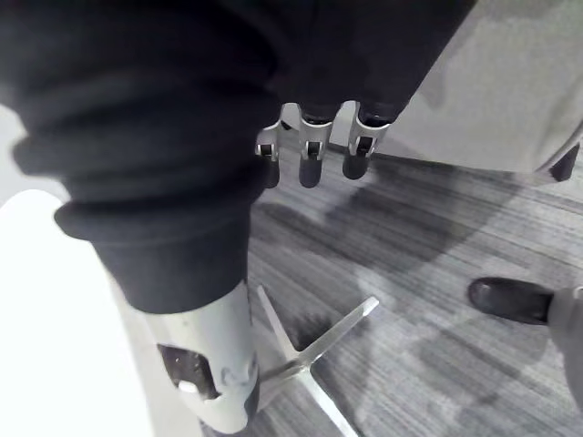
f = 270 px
Input: From where this photo was taken, how far away is the surface at (370, 90) (cm)?
Output: 7.7 cm.
Input: please estimate depth for the surface at (475, 381)
Answer in cm.
Output: 49.3 cm.
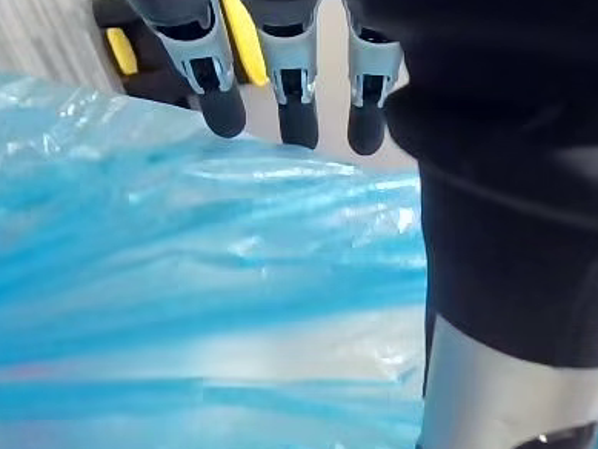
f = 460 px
Input: From where this photo was taken, how far away is the surface at (485, 385) (cm)?
Output: 6.7 cm.
Input: please estimate depth for the surface at (294, 103)
Answer in cm.
Output: 17.0 cm.
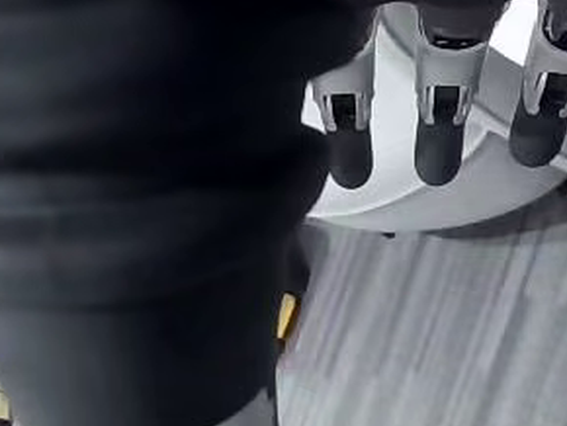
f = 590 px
Input: From where this photo was taken, how far away is the surface at (12, 51) (cm)?
Output: 4.2 cm.
Input: please estimate depth for the surface at (151, 358)
Answer in cm.
Output: 5.1 cm.
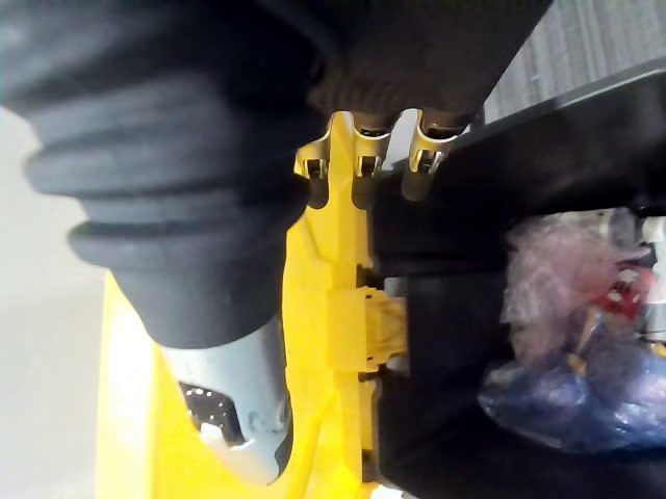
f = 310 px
Input: From where this photo was taken, how far away is the surface at (580, 233) (cm)?
Output: 38.8 cm.
Input: please estimate depth for the surface at (489, 35)
Answer in cm.
Output: 6.5 cm.
